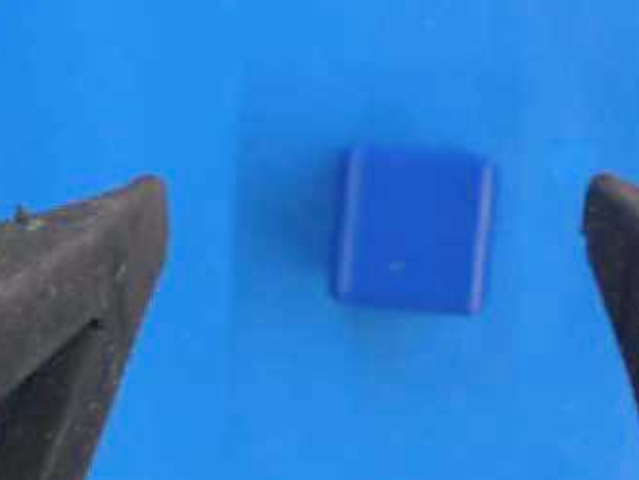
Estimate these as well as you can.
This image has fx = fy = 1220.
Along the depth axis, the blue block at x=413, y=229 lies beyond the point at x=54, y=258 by 7.2in.
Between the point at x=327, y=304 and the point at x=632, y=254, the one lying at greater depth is the point at x=327, y=304.
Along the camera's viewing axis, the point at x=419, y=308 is 12.2in out.
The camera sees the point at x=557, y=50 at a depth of 13.4in.
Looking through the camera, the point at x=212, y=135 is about 13.5in away.
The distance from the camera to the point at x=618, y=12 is 13.4in.
